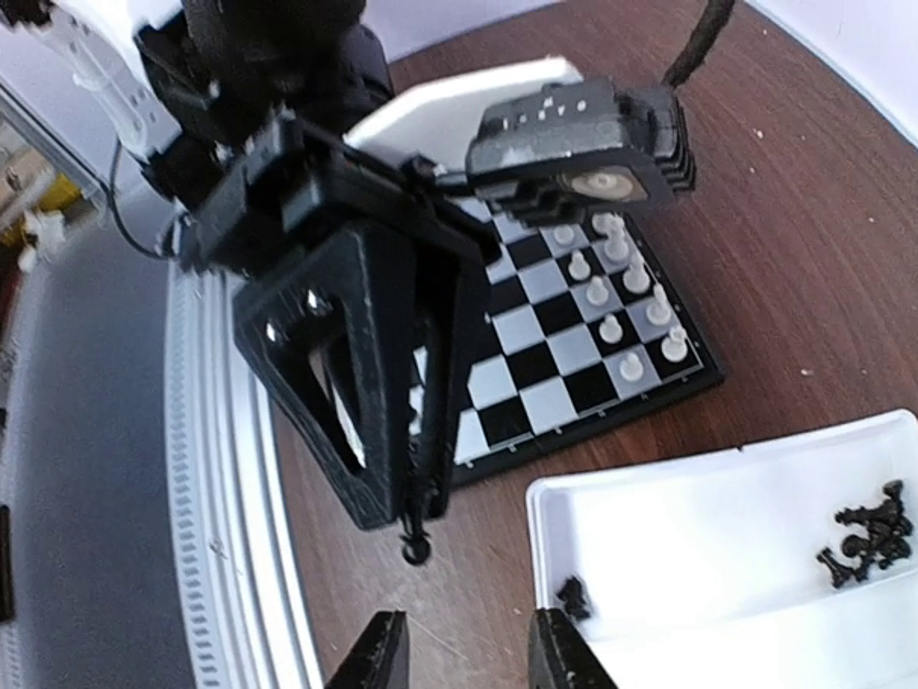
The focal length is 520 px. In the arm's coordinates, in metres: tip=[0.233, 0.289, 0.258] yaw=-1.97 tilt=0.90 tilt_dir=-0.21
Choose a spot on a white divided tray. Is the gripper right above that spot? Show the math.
White divided tray: pixel (720, 627)
Spot straight below the gripper: (560, 606)
Offset right in the picture ≈ 0.105 m
Offset up in the picture ≈ -0.026 m
Picture right, in the arm's axes = (cos(yaw), sin(yaw)) = (cos(-1.97), sin(-1.97)) = (-0.389, -0.921)
Picture up, in the arm's axes = (-sin(yaw), cos(yaw)) = (0.921, -0.389)
Move = offset right * picture right + offset up * picture up = 0.105 * (-0.389, -0.921) + (-0.026) * (0.921, -0.389) = (-0.065, -0.087) m
Target = tip + move = (0.233, 0.289) + (-0.065, -0.087) = (0.168, 0.202) m
Length of the move = sqrt((-0.065)^2 + (-0.087)^2) = 0.109 m
Lined up (within 0.02 m)? 0.109 >= 0.02, so no
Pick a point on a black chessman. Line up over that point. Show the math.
Black chessman: pixel (885, 521)
Spot straight below the gripper: (560, 606)
Offset right in the picture ≈ 0.230 m
Offset up in the picture ≈ 0.019 m
Picture right, in the arm's axes = (cos(yaw), sin(yaw)) = (cos(-1.97), sin(-1.97)) = (-0.389, -0.921)
Picture up, in the arm's axes = (-sin(yaw), cos(yaw)) = (0.921, -0.389)
Move = offset right * picture right + offset up * picture up = 0.230 * (-0.389, -0.921) + 0.019 * (0.921, -0.389) = (-0.072, -0.219) m
Target = tip + move = (0.233, 0.289) + (-0.072, -0.219) = (0.161, 0.070) m
Length of the move = sqrt((-0.072)^2 + (-0.219)^2) = 0.231 m
Already lined up (within 0.02 m)? 0.231 >= 0.02, so no
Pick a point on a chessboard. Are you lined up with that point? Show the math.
Chessboard: pixel (593, 344)
Spot straight below the gripper: (560, 606)
Offset right in the picture ≈ 0.038 m
Offset up in the picture ≈ 0.177 m
Picture right, in the arm's axes = (cos(yaw), sin(yaw)) = (cos(-1.97), sin(-1.97)) = (-0.389, -0.921)
Picture up, in the arm's axes = (-sin(yaw), cos(yaw)) = (0.921, -0.389)
Move = offset right * picture right + offset up * picture up = 0.038 * (-0.389, -0.921) + 0.177 * (0.921, -0.389) = (0.148, -0.104) m
Target = tip + move = (0.233, 0.289) + (0.148, -0.104) = (0.381, 0.185) m
Length of the move = sqrt(0.148^2 + (-0.104)^2) = 0.181 m
Lined up (within 0.02 m)? 0.181 >= 0.02, so no
